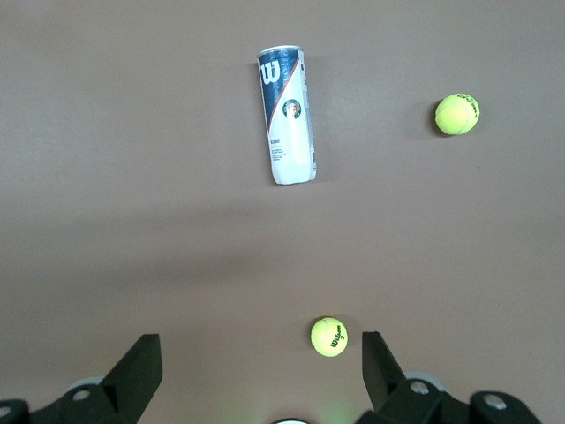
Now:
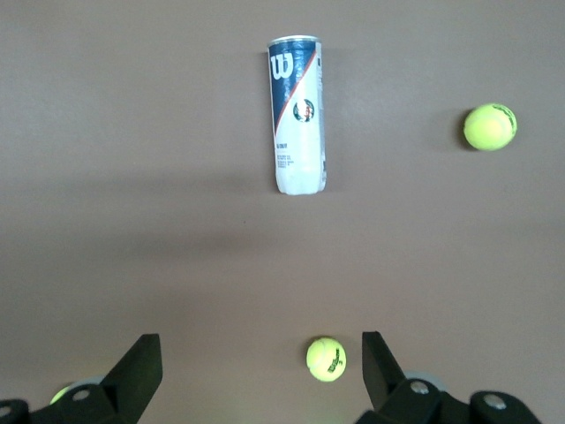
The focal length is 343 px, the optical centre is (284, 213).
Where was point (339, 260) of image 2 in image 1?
[334, 243]
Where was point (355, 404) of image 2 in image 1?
[356, 380]
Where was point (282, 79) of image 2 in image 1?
[271, 84]
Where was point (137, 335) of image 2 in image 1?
[154, 325]
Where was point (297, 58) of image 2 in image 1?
[283, 65]
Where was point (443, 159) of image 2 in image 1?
[419, 146]
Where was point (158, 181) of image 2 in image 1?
[167, 182]
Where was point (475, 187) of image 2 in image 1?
[450, 169]
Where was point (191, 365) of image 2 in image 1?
[204, 351]
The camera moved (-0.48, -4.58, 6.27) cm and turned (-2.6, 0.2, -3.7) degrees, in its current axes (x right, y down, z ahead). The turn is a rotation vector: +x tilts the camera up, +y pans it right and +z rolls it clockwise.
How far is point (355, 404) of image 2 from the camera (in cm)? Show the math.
Same point in image 1: (356, 380)
Lens distortion: small
Without the rotation = (356, 380) rotated by (2.6, -0.2, 3.7) degrees = (343, 365)
Disparity in y = 365 - 404 = -39 px
Pixels from centre = 365 - 213 = 152 px
Depth = (focal length · move down - pixels from centre · move ahead) / disparity = (343 · (-4.58) - 152 · 6.27) / (-39) = (-1570.94 - 953.04) / (-39) = -2523.98 / (-39) = 64.7 cm
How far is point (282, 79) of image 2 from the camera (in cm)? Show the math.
Same point in image 1: (271, 84)
Lens distortion: small
Without the rotation = (271, 84) rotated by (2.6, -0.2, 3.7) degrees = (279, 65)
Disparity in y = 65 - 79 = -14 px
Pixels from centre = 65 - 213 = -148 px
Depth = (focal length · move down - pixels from centre · move ahead) / disparity = (343 · (-4.58) - (-148) · 6.27) / (-14) = (-1570.94 - (-927.96)) / (-14) = -642.98 / (-14) = 45.9 cm
